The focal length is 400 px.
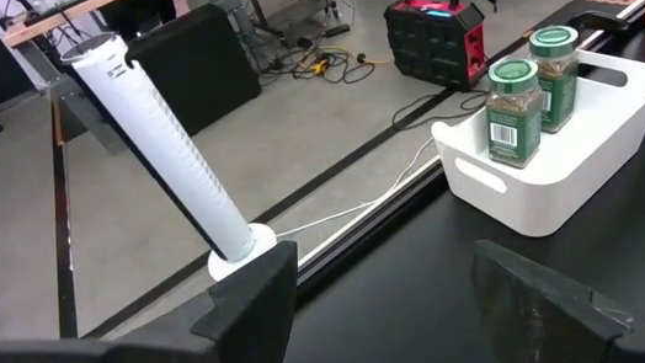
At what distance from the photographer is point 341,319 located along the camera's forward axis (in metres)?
0.367

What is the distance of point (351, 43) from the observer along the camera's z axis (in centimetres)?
280.4

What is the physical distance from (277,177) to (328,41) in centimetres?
143.0

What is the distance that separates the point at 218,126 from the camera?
8.341 feet

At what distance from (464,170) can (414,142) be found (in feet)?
4.891

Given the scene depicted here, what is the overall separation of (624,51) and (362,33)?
251.9 cm

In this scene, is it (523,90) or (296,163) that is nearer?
(523,90)

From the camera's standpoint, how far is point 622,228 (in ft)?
1.102

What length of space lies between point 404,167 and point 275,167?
2.193ft

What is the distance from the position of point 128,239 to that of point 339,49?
5.849ft

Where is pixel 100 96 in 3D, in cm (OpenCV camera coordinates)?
(-58.6, -22.5, 109.4)

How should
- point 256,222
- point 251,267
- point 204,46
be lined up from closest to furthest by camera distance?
point 251,267 < point 256,222 < point 204,46

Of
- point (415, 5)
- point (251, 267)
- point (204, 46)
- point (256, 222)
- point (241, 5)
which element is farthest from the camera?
point (241, 5)

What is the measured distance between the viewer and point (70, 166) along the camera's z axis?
2799 millimetres

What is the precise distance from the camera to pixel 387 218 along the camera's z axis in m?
0.422

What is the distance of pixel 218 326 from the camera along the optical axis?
0.062 m

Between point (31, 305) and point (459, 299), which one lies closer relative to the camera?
point (459, 299)

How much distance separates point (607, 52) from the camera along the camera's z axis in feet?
1.688

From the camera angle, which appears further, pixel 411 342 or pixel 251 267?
pixel 411 342

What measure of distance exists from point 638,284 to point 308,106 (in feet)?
7.097

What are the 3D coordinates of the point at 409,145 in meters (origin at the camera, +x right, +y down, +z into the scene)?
(0.401, -0.165, 1.820)

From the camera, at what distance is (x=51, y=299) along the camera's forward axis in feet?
6.092

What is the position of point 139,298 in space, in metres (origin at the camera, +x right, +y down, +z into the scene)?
(-0.744, 0.478, 1.670)
